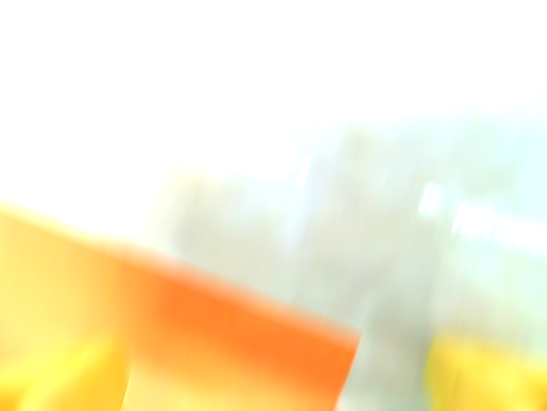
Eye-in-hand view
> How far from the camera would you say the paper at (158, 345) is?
10.8cm
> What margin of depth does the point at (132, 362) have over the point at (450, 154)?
2.3cm
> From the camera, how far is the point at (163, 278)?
10.5cm
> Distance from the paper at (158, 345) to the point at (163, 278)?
2.0cm
